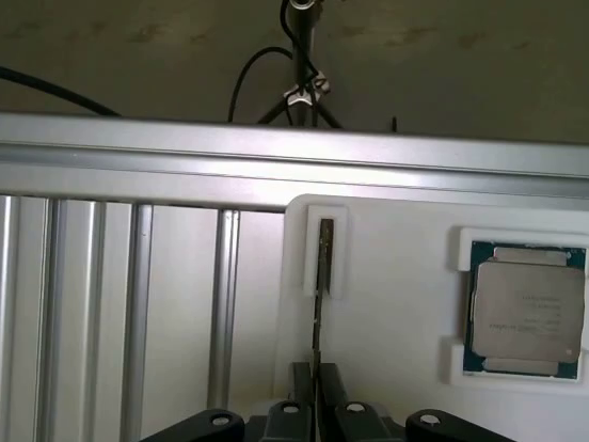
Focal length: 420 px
[request] Depth estimate for the white holder seen at <339, 251>, please.
[reply] Approx. 18.0 cm.
[request] Report the depth value at the spot at pixel <457, 178>.
[reply] Approx. 19.1 cm.
[request] Quick one: depth of the ram seen at <318, 315>?
[reply] Approx. 18.0 cm.
